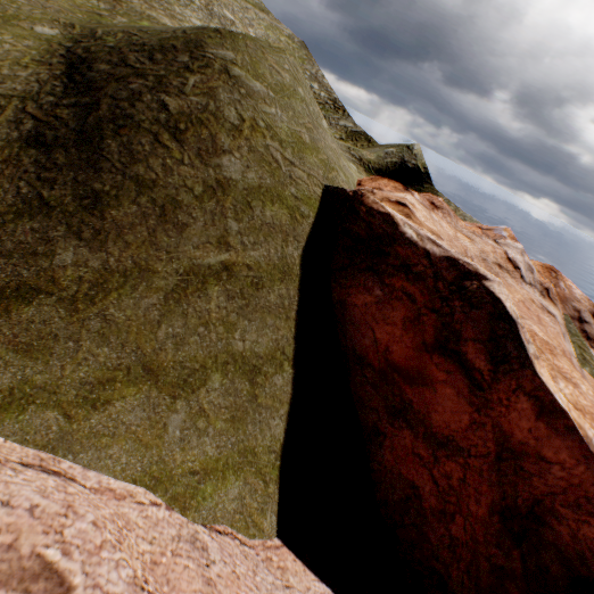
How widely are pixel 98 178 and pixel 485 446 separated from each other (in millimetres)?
18007

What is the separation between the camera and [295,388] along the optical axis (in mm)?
15520

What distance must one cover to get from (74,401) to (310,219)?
12299 millimetres

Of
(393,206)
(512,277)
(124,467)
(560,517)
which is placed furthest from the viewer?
(512,277)

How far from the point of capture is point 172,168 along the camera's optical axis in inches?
588

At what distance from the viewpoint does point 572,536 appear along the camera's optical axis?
1437 cm

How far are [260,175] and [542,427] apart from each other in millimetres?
15355

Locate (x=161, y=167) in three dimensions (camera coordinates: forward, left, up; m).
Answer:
(14.75, 5.58, 5.35)

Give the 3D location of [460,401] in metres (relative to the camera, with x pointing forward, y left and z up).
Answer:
(14.96, -6.64, -4.17)

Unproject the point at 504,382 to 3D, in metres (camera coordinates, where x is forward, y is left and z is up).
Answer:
(14.30, -8.11, -3.30)

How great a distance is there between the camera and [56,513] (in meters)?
9.08

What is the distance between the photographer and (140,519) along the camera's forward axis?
10.5m

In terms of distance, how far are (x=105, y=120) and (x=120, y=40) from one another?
7407 mm

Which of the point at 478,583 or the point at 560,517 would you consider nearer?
the point at 478,583

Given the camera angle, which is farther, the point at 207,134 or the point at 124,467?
the point at 207,134

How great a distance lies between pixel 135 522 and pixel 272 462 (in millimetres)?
4981

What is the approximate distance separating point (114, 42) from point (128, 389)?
1797 centimetres

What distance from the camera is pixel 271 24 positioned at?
4983 cm

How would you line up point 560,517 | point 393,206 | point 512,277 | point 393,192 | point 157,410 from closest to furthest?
point 157,410 → point 560,517 → point 393,206 → point 393,192 → point 512,277

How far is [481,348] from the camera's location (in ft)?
48.7

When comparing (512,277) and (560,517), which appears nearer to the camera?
(560,517)

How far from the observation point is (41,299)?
11876 mm

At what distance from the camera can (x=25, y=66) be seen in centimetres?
1650
